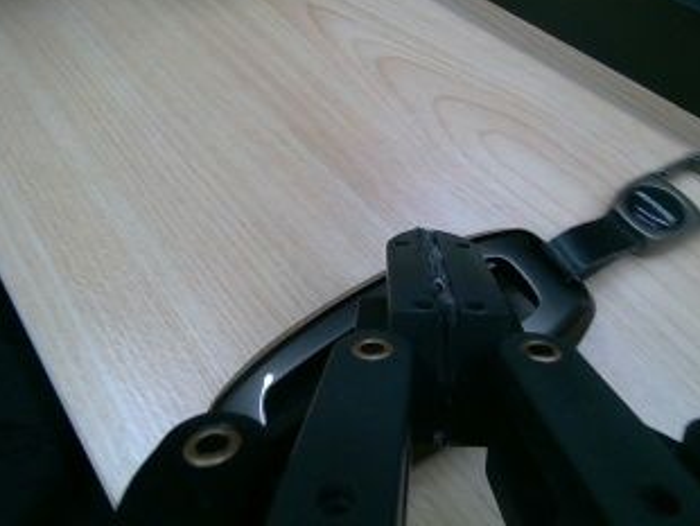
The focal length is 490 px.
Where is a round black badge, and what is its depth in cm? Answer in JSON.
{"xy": [653, 204], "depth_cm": 13.5}
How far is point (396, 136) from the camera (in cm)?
15.7
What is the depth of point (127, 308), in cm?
12.7
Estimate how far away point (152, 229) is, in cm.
14.0
